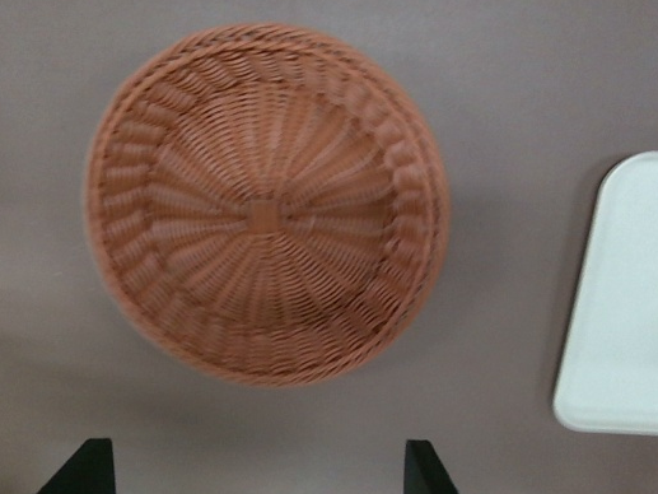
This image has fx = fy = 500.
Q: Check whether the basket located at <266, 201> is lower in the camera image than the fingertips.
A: nope
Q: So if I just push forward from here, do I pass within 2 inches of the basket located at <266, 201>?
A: nope
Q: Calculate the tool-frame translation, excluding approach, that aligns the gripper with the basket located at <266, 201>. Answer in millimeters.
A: 15 millimeters left, 82 millimeters up
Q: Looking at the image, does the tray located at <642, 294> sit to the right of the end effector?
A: yep
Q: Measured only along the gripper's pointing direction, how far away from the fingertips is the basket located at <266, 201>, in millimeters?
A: ~281 millimeters
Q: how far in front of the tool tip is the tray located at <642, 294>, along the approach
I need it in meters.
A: ~0.281 meters
